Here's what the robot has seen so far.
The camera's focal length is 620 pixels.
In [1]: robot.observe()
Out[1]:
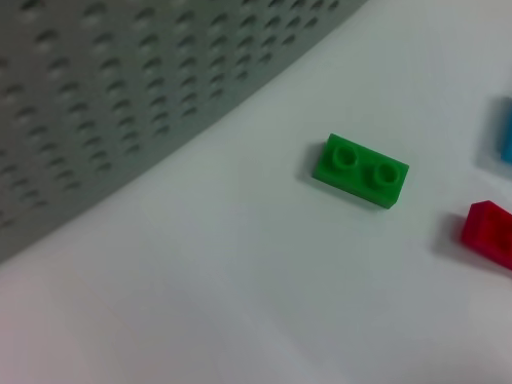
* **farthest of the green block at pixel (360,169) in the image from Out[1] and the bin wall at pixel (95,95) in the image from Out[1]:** the green block
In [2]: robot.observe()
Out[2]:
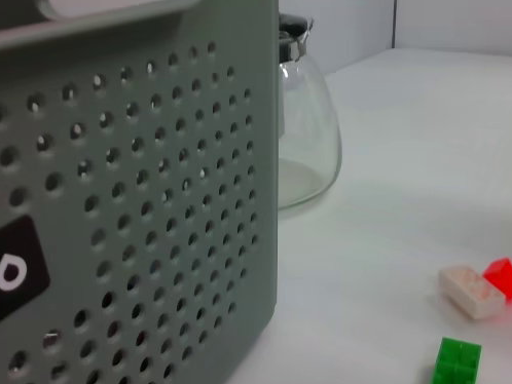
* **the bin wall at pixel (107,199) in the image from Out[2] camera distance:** 7 inches
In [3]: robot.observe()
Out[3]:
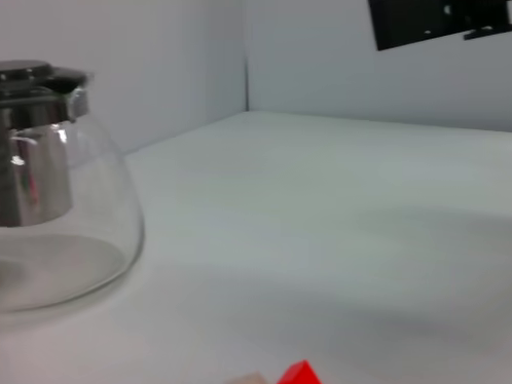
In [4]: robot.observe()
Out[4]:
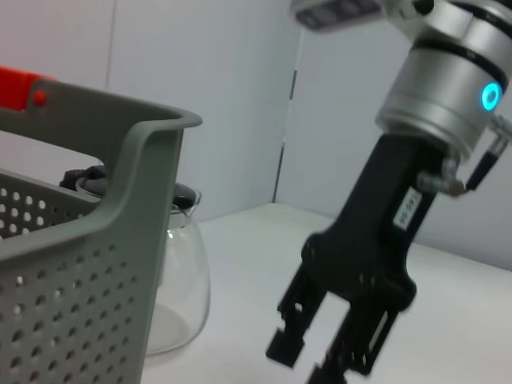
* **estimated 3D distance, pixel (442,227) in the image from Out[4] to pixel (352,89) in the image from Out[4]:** 9 inches
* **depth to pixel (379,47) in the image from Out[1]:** 10 inches
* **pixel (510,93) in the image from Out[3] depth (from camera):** 29 inches
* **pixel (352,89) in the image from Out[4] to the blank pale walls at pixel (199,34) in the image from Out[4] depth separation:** 8 inches
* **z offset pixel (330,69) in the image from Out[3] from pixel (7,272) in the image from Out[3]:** 17 inches
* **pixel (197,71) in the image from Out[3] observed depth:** 29 inches
